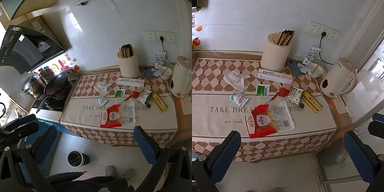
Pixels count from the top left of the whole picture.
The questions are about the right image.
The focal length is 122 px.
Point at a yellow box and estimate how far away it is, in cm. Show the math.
Position in the image: (312, 102)
Edge pixels: (302, 93), (320, 110)
Apparent span = sqrt((320 - 302)^2 + (110 - 93)^2) = 25 px
Actual span ≈ 13.5 cm
Distance = focal length * actual span / apparent span = 122 * 13.5 / 25 = 65.9 cm
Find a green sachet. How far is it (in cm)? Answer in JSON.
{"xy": [262, 90], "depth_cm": 62.3}
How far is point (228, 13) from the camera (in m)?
0.486
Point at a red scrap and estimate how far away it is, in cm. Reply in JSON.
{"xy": [282, 92], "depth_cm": 63.7}
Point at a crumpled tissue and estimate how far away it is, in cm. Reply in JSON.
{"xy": [236, 80], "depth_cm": 59.9}
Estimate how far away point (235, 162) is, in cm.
91.2
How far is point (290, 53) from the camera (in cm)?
83.1
